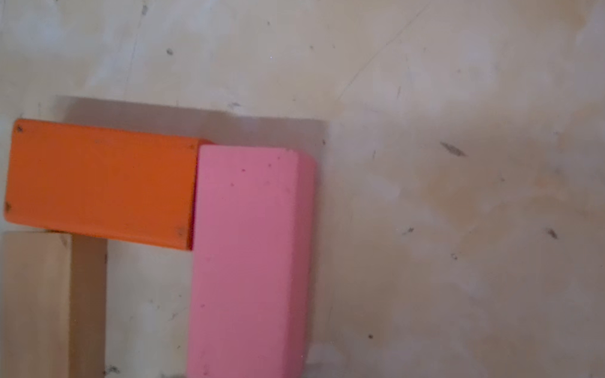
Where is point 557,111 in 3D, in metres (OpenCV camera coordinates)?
(0.070, -0.020, 0.102)

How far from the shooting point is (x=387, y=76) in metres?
0.119

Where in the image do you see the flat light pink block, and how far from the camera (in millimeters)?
[248, 269], 111 millimeters

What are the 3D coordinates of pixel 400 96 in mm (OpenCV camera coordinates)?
(29, -25, 117)

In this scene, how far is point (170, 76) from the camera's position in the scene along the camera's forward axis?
0.465 ft

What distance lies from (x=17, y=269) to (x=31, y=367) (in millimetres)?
28

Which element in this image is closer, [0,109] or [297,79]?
[297,79]

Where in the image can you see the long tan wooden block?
(49, 366)

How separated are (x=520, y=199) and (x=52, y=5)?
6.40 inches

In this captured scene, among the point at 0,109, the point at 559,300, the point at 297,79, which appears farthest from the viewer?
the point at 0,109

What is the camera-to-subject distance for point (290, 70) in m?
0.129

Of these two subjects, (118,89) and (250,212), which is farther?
(118,89)

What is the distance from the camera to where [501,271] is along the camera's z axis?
0.103m

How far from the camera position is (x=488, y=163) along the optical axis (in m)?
0.107

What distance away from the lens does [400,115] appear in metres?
0.116

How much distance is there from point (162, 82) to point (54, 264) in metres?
0.061

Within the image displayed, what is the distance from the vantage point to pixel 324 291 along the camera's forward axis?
119mm

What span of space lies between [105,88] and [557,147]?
141 millimetres

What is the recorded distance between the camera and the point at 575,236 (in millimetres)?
97

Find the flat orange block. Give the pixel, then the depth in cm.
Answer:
[102, 184], 12.8 cm
